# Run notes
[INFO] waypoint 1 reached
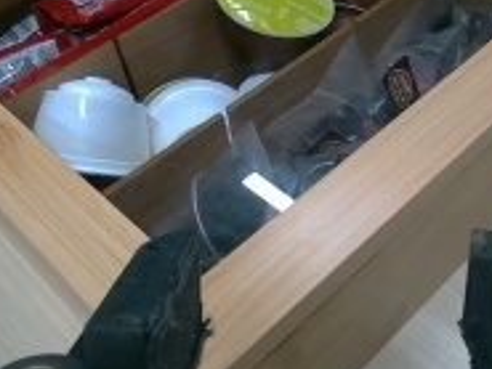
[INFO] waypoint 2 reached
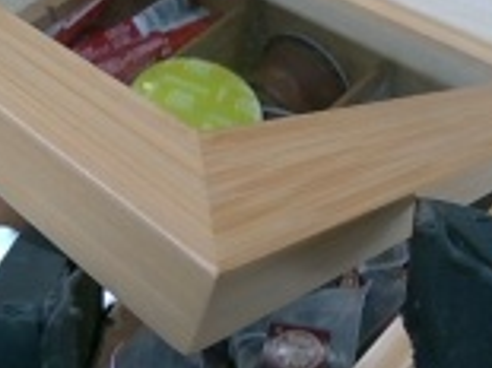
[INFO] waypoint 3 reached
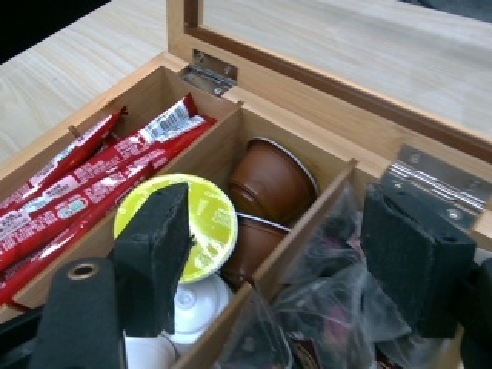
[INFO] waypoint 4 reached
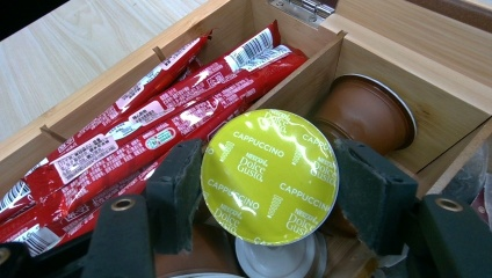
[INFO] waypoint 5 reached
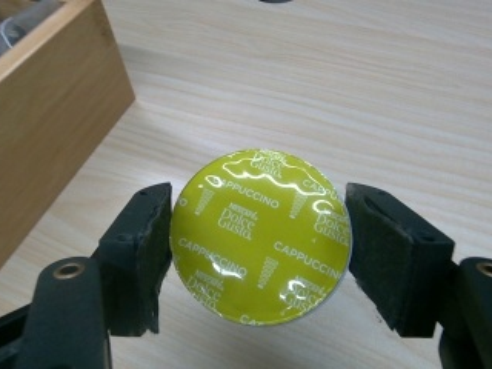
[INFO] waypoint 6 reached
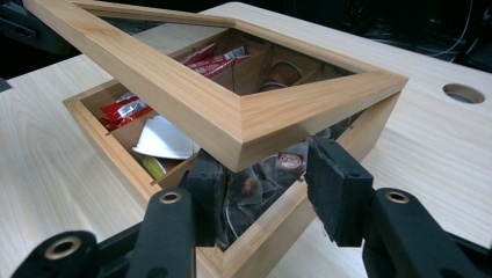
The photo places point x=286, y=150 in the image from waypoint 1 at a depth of 9.2 in.
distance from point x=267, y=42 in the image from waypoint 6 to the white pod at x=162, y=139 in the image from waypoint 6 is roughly 7.4 in
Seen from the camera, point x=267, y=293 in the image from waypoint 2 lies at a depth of 3.4 in.
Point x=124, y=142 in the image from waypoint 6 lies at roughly 8.5 in from the camera.
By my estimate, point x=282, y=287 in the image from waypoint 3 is 5.6 in from the camera.
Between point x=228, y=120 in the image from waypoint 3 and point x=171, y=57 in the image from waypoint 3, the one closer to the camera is point x=228, y=120 in the image from waypoint 3.
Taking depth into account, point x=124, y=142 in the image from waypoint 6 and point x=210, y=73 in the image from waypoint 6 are 4.3 in apart.
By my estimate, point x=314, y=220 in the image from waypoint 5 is 3.3 in from the camera.
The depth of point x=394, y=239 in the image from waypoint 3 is 3.0 in.
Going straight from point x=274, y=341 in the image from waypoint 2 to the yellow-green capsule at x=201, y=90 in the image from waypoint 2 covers 4.3 in.
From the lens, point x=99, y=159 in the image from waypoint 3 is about 7.0 in away.
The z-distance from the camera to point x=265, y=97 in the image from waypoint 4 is 4.4 in.
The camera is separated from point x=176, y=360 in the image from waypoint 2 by 8.4 in.
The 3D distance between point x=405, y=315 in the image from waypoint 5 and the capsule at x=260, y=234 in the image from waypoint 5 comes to 1.4 in.
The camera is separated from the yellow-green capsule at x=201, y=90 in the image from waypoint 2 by 10.9 in.
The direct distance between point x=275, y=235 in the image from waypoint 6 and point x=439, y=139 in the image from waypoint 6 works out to 10.2 in.
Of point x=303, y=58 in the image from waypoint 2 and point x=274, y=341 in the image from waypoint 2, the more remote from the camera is point x=303, y=58 in the image from waypoint 2.
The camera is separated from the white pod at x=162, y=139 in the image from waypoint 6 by 7.9 in.
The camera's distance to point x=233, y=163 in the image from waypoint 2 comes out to 3.8 in.
